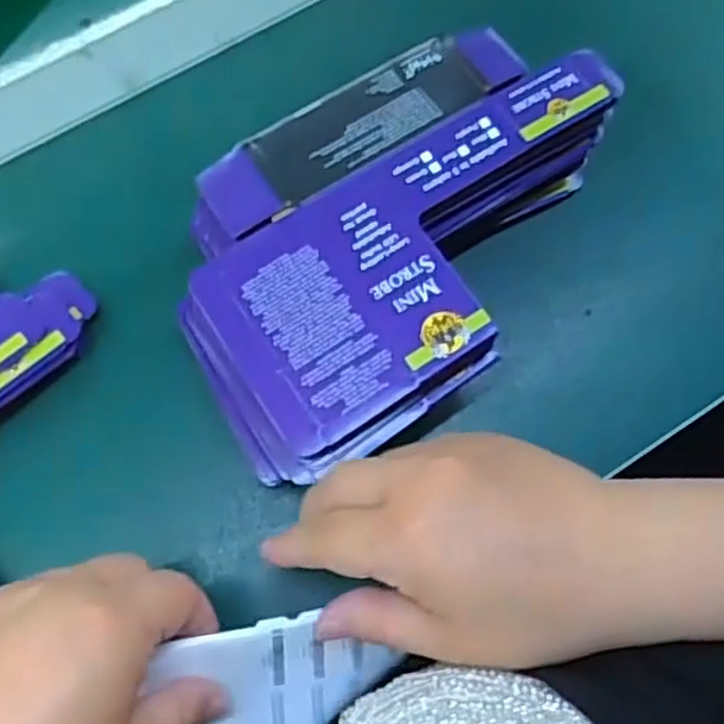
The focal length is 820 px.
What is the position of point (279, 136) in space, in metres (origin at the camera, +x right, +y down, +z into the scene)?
(-0.037, -0.101, 0.365)

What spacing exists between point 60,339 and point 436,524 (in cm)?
20.9

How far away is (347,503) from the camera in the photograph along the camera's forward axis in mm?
289

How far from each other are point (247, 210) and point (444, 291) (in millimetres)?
93

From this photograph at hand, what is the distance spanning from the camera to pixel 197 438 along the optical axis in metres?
0.40

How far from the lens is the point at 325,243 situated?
345 mm

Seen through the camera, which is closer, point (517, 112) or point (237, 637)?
point (237, 637)

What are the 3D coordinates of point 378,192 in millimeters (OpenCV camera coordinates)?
(7, -73, 351)

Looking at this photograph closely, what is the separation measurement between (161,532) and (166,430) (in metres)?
0.05

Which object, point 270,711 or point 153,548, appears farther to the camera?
point 153,548

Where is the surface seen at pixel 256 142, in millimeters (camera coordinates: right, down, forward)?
(-47, -99, 366)

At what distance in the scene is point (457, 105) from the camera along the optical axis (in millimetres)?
366

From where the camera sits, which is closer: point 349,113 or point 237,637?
point 237,637

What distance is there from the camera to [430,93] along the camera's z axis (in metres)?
0.37

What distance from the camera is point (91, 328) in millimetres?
397

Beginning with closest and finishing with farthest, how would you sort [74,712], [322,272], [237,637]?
1. [74,712]
2. [237,637]
3. [322,272]

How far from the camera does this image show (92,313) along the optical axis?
1.278ft

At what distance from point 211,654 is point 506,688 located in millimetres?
110

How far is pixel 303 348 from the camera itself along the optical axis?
331 mm

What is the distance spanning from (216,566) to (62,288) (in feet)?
0.50

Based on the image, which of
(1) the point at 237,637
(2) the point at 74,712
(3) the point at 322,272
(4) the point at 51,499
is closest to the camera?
(2) the point at 74,712

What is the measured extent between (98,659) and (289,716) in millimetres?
103

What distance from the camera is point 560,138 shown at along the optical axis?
0.37 m
